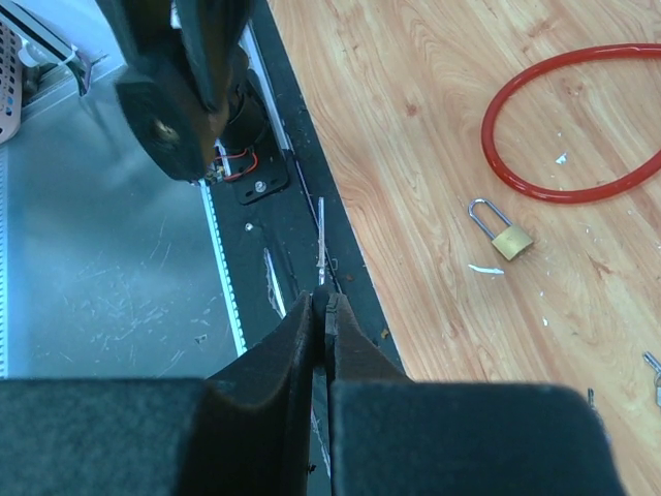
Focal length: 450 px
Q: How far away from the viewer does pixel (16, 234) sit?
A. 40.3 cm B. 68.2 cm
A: B.
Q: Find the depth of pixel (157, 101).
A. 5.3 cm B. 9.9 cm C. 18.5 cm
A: C.
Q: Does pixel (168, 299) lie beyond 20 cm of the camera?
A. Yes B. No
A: A.
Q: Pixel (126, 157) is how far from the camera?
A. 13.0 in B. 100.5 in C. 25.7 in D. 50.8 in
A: C.
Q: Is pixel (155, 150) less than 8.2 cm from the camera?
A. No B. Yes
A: A.
